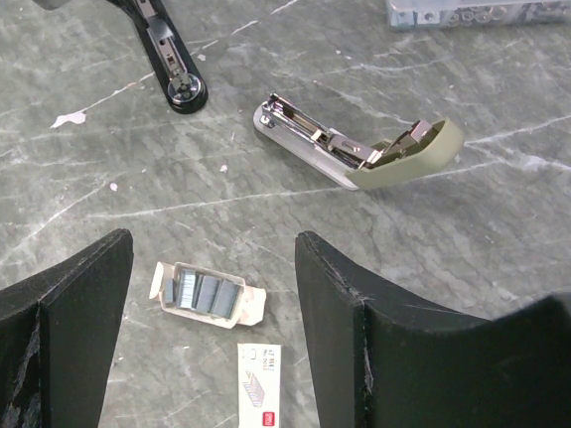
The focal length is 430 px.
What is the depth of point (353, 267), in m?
0.106
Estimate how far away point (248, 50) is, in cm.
39.2
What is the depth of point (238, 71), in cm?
38.6
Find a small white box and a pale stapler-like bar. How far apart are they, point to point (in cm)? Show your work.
Small white box: pixel (257, 354), depth ≈ 29.1 cm
Pale stapler-like bar: pixel (362, 167), depth ≈ 30.2 cm
Gap across the image ≈ 14.7 cm
Depth gap = 30.2 - 29.1 = 1.1 cm
Distance = √(gap across the image² + depth gap²) = √(14.7² + 1.1²) = 14.7 cm
